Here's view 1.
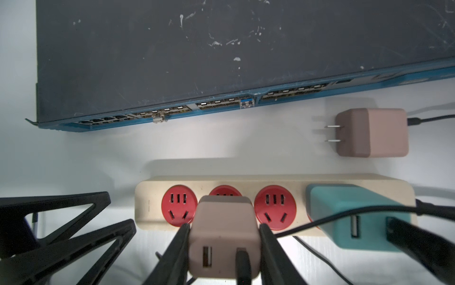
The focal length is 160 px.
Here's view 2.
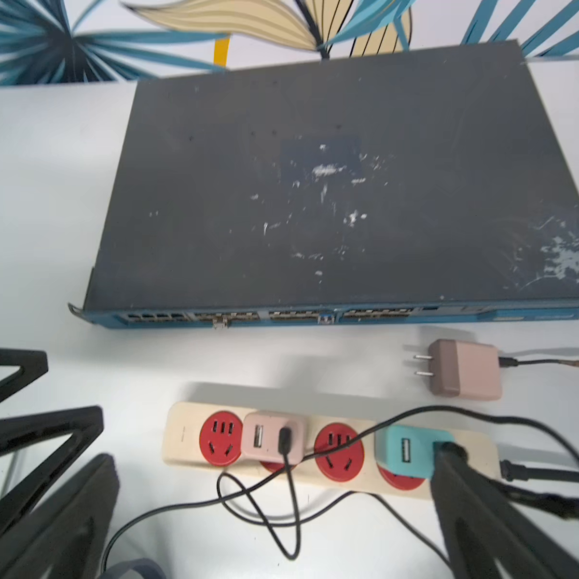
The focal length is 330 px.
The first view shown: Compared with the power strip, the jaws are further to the left in the image.
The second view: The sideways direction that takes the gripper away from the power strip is right.
